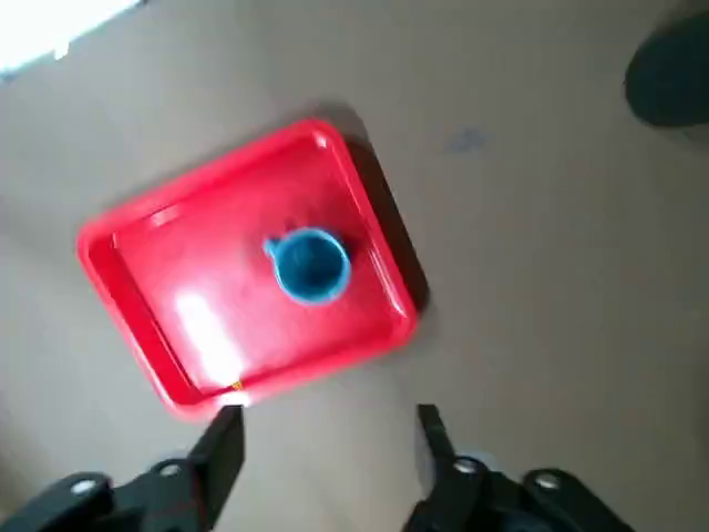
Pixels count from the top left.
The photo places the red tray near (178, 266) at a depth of 511 mm.
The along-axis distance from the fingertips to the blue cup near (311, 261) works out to 338 mm.
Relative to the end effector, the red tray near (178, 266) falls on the left.
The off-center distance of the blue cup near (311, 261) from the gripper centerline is 43 mm to the left.
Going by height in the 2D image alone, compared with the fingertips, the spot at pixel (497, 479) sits lower.
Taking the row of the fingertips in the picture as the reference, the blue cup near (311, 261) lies above it.
